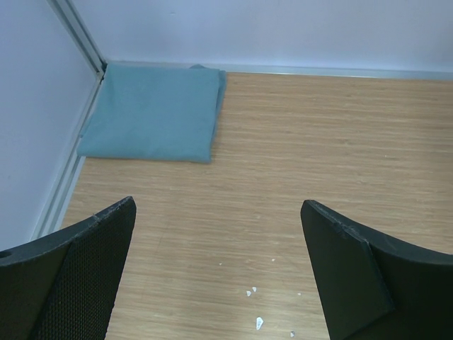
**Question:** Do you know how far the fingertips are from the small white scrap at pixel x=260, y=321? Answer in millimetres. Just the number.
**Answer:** 313

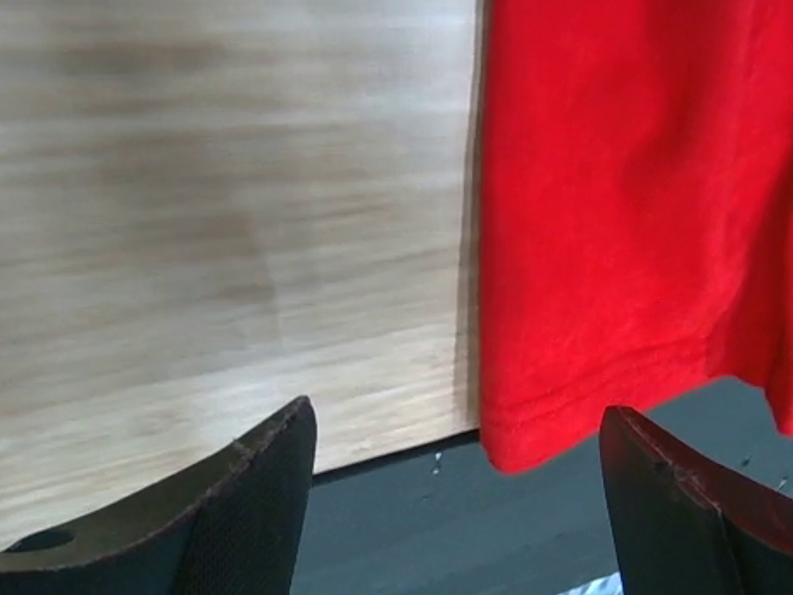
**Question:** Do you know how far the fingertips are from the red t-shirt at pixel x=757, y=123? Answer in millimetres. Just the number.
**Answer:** 116

